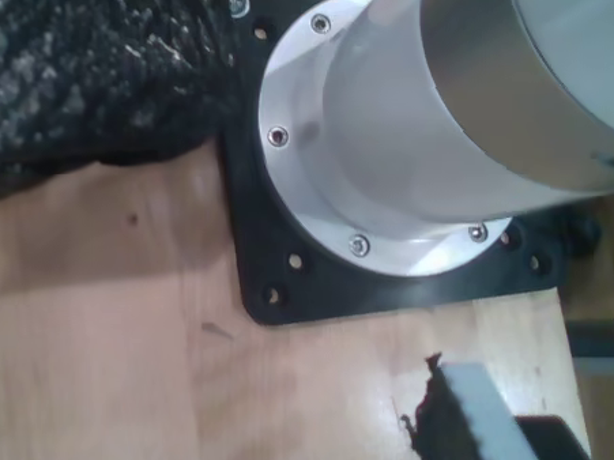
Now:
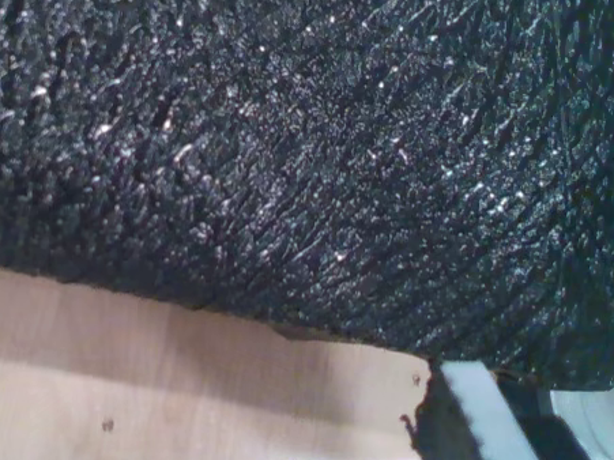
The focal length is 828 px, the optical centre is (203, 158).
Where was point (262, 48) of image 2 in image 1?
out of view
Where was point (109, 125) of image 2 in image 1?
out of view
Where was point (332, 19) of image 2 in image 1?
out of view
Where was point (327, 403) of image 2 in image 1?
[34, 272]
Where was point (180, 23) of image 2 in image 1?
out of view
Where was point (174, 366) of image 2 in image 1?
out of view
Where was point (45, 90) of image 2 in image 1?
out of view
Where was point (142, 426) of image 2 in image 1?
out of view
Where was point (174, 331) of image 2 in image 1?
out of view
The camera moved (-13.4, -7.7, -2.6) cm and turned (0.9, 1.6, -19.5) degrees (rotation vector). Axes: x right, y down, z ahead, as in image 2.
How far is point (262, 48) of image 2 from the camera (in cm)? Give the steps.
Same point in image 1: out of view, so can't triangulate
Depth ≈ 23.9 cm
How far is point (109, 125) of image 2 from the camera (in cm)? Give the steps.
Same point in image 1: out of view, so can't triangulate
Depth ≈ 21.8 cm
